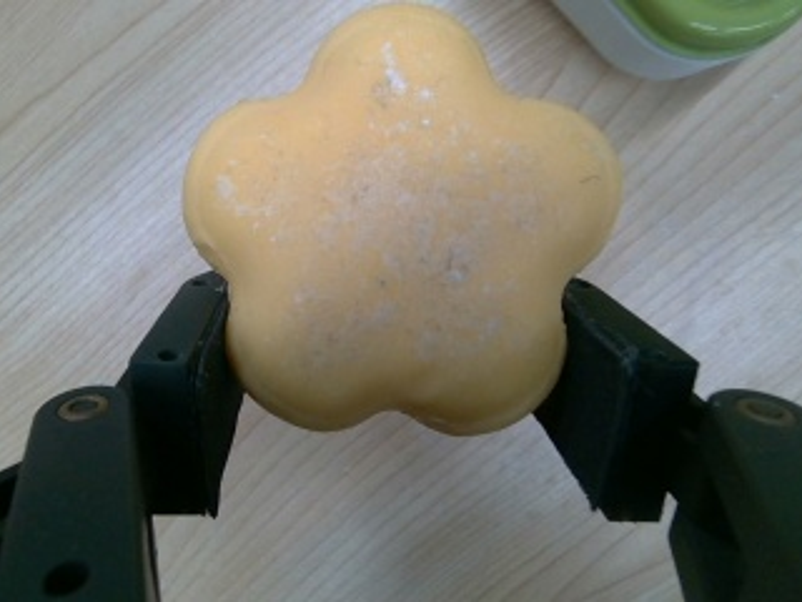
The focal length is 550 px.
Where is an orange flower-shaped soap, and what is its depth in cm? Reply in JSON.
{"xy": [404, 194], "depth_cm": 7.2}
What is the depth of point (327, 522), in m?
0.171
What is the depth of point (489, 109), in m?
0.074
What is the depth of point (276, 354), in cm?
7.6
